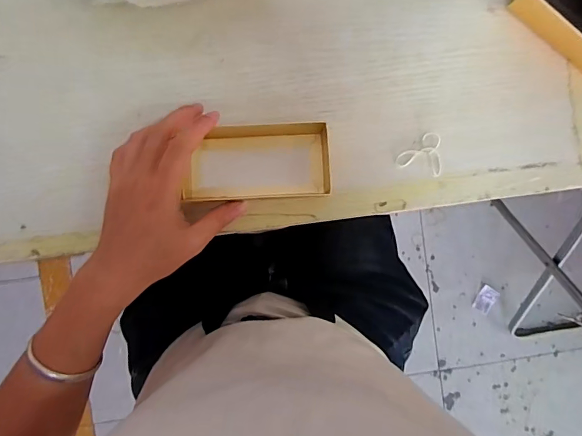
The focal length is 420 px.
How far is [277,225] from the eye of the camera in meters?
0.36

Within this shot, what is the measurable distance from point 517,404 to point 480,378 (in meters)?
0.12

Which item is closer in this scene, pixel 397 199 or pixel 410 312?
pixel 397 199

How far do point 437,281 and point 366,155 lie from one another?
854 millimetres

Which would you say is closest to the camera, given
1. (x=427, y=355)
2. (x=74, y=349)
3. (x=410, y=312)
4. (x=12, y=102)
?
(x=74, y=349)

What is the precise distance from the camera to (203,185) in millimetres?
352

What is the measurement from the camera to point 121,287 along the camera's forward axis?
303mm

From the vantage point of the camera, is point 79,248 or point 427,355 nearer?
point 79,248

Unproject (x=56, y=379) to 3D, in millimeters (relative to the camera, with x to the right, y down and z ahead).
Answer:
(-181, 125, 325)

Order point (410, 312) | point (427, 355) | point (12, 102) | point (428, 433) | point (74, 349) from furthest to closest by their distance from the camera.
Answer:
point (427, 355)
point (410, 312)
point (12, 102)
point (74, 349)
point (428, 433)

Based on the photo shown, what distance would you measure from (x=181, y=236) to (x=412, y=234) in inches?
35.08

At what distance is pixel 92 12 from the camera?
33.8 cm

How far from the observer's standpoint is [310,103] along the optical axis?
0.36m

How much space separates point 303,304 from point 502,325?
2.865ft

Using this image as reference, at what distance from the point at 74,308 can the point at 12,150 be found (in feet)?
0.47

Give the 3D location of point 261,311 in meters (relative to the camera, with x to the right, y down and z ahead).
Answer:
(-0.033, 0.105, 0.473)

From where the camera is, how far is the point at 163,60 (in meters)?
0.35

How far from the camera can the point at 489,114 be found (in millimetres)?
370

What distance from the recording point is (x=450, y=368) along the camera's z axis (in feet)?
3.71

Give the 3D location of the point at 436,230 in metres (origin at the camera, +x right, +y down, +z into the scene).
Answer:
(0.383, 0.032, 1.106)

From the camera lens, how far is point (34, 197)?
0.34 metres

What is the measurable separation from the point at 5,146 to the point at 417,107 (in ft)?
1.14
